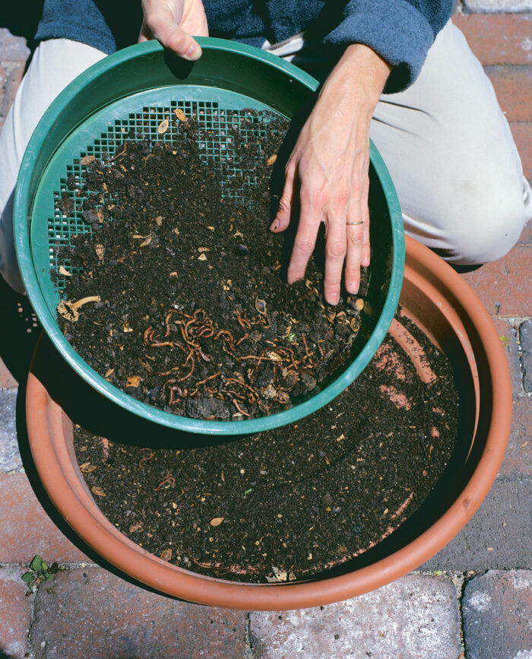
the green plastic sieve at column 154, row 99 distance to camera:
0.706 m.
point column 422, row 150 z distance from camera:
0.796 m.
3D distance between point column 422, row 150 and the green plastic sieve at column 154, row 99:
0.273 m.
depth to point column 2, row 467:
0.832 m.
depth to point column 148, row 239:
0.680 m.
point column 451, row 514 depth from viewpoint:
0.709 m.
measured distance point column 148, row 239 to point column 2, row 467:
0.321 m.
